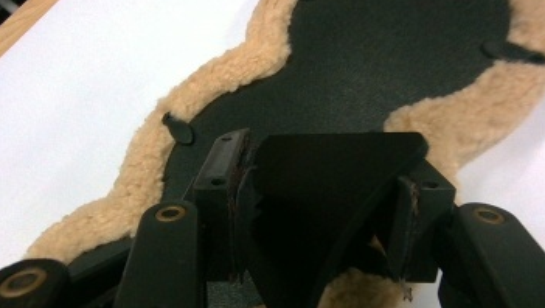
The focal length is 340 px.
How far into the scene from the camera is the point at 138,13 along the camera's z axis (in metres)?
0.24

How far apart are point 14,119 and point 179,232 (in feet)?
0.78

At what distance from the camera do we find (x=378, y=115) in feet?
0.35

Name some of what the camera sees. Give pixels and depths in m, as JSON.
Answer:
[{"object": "fleece", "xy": [142, 165], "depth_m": 0.141}]

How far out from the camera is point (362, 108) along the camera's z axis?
0.364 feet

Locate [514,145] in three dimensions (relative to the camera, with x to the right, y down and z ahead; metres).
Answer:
(0.095, -0.003, 0.129)

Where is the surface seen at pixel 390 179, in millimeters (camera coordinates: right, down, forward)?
(27, 6, 76)

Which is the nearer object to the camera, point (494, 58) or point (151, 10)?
point (494, 58)

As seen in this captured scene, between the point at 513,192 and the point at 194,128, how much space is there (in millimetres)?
128

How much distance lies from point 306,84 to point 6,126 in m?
0.22

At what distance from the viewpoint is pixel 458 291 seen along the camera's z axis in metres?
0.07

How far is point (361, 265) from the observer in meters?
0.09

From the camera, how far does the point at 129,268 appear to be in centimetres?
5.8

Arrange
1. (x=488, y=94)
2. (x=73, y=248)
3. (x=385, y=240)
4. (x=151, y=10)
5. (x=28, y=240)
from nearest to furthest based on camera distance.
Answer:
(x=385, y=240), (x=488, y=94), (x=73, y=248), (x=28, y=240), (x=151, y=10)

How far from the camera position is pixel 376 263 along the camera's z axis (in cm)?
8.5

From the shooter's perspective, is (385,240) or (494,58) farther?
(494,58)

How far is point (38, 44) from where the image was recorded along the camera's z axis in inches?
10.42

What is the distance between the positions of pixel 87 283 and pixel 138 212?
0.237ft
